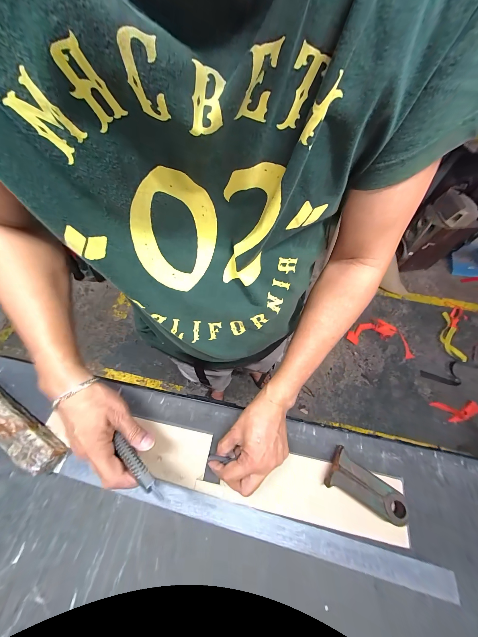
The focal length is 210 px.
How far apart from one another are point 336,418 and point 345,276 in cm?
111.8

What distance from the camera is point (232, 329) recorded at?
263mm

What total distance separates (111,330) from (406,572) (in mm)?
1536

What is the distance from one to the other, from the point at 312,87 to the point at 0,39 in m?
0.164

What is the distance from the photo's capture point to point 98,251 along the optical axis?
178mm

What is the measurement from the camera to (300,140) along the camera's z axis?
0.133 m

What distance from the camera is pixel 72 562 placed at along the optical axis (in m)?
0.275

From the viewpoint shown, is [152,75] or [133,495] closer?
[152,75]

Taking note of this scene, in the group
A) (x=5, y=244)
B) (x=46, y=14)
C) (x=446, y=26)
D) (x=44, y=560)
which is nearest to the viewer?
(x=46, y=14)

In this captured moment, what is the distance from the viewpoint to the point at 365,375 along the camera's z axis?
1277 mm

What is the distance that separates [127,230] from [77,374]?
18.9cm

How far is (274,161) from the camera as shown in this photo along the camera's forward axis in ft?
0.505

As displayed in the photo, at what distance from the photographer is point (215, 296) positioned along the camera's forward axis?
0.237m

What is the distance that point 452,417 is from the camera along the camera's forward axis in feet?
3.946

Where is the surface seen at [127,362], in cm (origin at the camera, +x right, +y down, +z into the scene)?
(-69.2, 27.5, 128.2)

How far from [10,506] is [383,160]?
632 mm

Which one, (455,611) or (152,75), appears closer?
(152,75)

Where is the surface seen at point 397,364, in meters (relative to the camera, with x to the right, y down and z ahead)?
(1.041, 0.299, 1.351)

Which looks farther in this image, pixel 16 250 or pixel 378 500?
pixel 378 500

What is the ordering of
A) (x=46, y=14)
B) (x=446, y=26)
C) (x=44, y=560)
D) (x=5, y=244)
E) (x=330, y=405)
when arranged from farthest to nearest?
(x=330, y=405), (x=44, y=560), (x=5, y=244), (x=446, y=26), (x=46, y=14)

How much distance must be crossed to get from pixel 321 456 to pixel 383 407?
1200 millimetres

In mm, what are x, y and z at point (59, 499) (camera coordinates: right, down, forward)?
(-265, 267, 305)

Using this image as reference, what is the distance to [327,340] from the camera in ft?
0.969
